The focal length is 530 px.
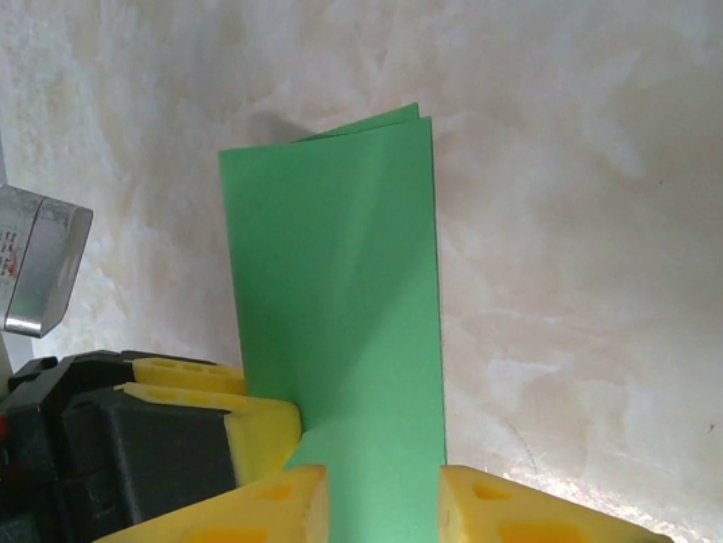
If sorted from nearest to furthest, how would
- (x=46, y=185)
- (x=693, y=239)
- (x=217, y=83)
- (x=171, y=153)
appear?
(x=693, y=239)
(x=217, y=83)
(x=171, y=153)
(x=46, y=185)

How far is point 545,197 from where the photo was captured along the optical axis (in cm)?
12.7

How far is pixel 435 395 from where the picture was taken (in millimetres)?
162

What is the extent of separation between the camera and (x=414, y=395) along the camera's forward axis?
16.8cm

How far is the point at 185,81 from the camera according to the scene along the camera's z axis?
255mm

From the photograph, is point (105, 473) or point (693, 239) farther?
point (105, 473)

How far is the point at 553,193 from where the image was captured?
0.126 metres

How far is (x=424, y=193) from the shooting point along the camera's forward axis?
0.155 meters

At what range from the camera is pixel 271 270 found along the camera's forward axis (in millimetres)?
205

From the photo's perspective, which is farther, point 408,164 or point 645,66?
point 408,164

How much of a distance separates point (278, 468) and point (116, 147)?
23.6 centimetres

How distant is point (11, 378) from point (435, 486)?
15.3 cm

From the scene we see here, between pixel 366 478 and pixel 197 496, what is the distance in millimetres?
59

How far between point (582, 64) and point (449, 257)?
0.194 ft

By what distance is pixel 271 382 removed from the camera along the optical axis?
212mm

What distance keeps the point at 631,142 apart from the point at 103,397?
16.4 cm

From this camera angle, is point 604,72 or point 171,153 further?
point 171,153

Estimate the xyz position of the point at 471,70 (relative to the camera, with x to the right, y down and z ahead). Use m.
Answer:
(0.029, -0.052, 0.139)

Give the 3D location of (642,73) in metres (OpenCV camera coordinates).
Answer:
(0.058, -0.041, 0.109)

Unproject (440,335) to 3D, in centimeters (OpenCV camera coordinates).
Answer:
(2.4, 1.9, 15.8)

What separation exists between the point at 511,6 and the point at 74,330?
0.445 meters

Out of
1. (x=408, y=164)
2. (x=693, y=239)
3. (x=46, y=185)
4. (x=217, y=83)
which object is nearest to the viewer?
(x=693, y=239)

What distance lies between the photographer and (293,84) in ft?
0.639
